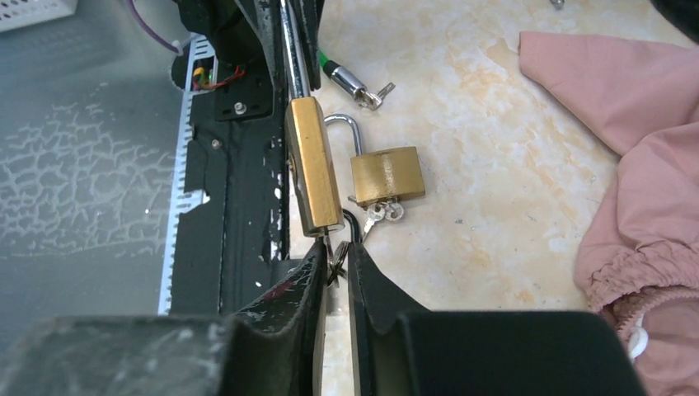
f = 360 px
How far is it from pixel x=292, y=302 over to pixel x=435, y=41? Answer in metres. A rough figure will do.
It comes to 0.40 metres.
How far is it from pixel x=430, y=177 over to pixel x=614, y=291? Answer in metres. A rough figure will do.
It comes to 0.17 metres.
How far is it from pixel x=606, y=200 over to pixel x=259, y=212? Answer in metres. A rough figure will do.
It comes to 0.32 metres.
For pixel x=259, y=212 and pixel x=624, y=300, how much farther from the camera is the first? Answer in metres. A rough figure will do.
That's about 0.12 metres.
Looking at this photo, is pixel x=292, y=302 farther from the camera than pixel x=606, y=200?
no
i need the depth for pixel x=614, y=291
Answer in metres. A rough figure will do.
It's roughly 0.25 metres from the lens.
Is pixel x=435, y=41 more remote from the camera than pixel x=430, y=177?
yes
